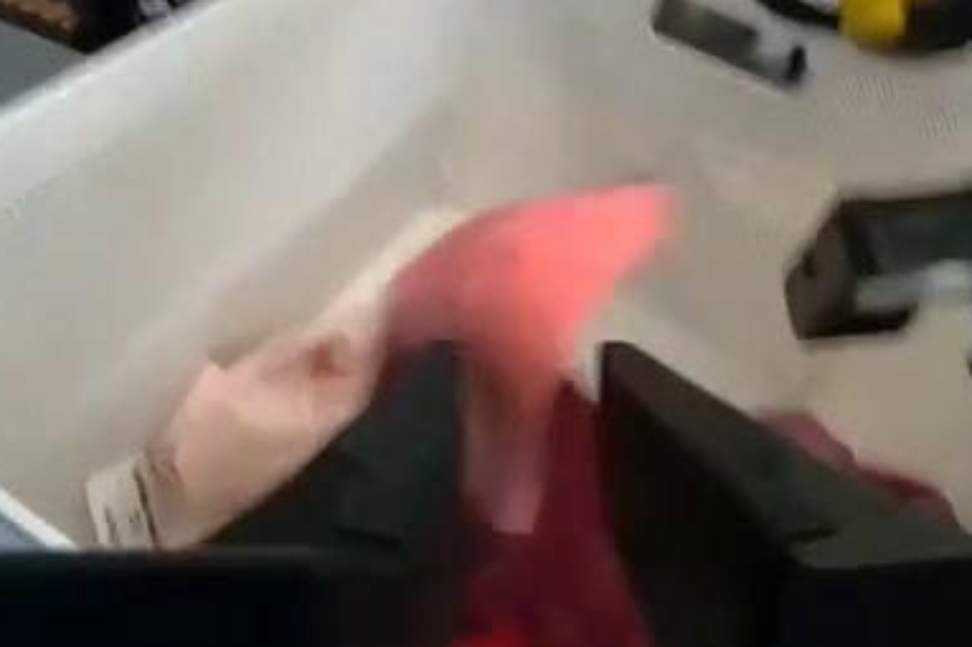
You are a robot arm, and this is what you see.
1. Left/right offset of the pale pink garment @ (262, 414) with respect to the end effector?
Left: 86 mm.
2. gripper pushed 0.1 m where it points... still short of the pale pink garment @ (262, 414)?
Yes.
